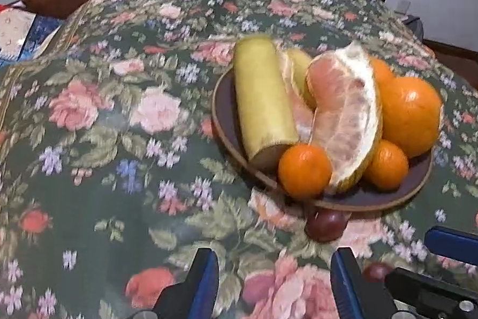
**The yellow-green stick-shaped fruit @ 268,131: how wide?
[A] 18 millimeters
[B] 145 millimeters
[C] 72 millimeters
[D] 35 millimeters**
D

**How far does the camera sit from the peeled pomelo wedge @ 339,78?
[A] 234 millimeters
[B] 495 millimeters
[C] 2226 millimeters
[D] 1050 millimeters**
A

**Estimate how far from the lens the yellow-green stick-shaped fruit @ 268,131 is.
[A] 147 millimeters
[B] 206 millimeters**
B

